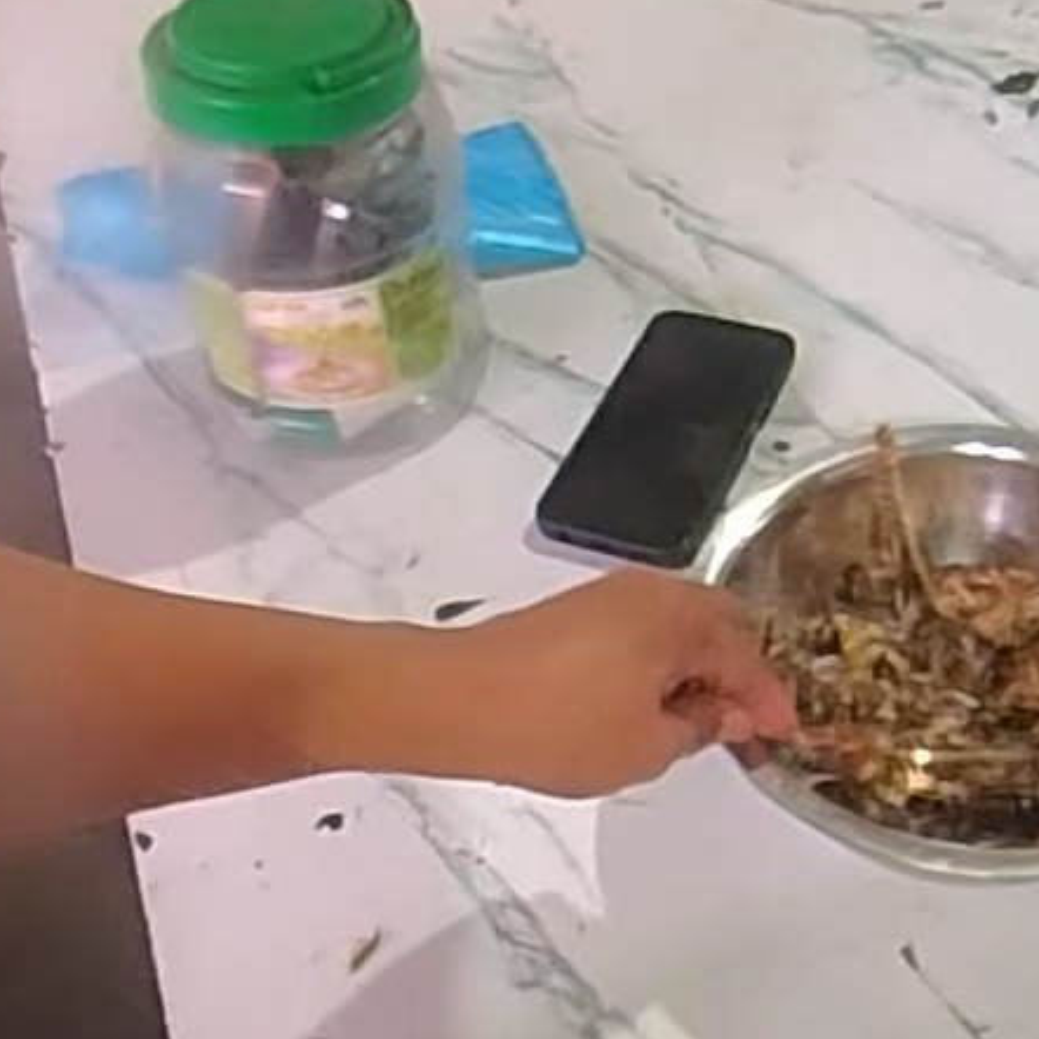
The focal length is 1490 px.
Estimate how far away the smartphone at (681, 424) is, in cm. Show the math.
Edges: (737, 320), (599, 555)
Real size parallel to the image plane ≈ 13.6 cm
Size in the image = √((737 - 599)² + (555 - 320)²) = 273 px
Depth = focal length · real size / size in the image = 1490 · 13.6 / 273 = 74.2 cm
